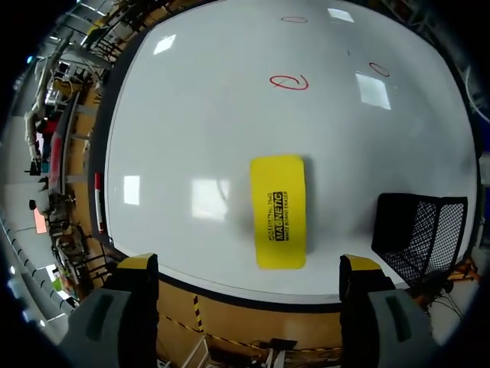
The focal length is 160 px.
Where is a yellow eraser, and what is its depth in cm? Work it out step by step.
Position in the image: (278, 175)
Opposite edges: (253, 213), (305, 211)
Span in the image = √((305 - 253)² + (213 - 211)²) = 52 px
Physical span ≈ 4.7 cm
Depth = focal length · physical span / span in the image = 160 · 4.7 / 52 = 14.5 cm
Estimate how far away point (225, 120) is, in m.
0.178
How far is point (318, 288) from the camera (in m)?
0.160
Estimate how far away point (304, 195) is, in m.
0.137
